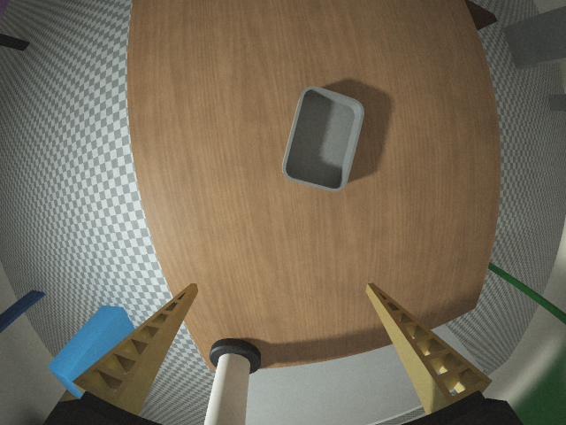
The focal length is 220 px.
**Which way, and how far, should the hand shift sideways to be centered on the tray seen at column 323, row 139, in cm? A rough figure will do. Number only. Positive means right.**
5

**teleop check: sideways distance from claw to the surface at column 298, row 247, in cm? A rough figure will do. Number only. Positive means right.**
2

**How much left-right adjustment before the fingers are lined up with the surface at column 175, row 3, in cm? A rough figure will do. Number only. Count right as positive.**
-15

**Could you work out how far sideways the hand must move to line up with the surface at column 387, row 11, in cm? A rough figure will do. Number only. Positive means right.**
15

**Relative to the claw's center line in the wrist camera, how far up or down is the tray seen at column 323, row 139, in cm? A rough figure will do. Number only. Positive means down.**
-9

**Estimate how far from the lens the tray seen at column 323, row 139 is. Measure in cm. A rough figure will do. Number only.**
24

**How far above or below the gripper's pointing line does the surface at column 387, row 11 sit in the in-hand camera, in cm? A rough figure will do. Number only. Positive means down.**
-30

